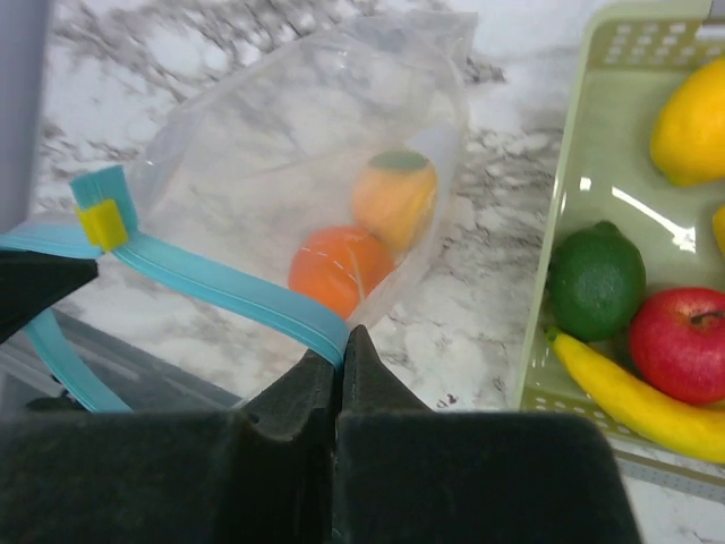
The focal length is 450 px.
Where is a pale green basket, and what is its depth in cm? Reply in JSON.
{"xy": [642, 48], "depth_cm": 30.0}
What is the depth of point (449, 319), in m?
0.410
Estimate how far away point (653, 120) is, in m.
0.338
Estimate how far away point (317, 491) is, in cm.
6.2
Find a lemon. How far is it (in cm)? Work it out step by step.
Pixel: (688, 135)
Edges: (687, 79), (687, 185)
Size in the image = 185 − 79 = 106 px
Actual size ≈ 7.0 cm
Distance = focal length × actual size ÷ size in the image = 450 × 7.0 ÷ 106 = 29.7 cm
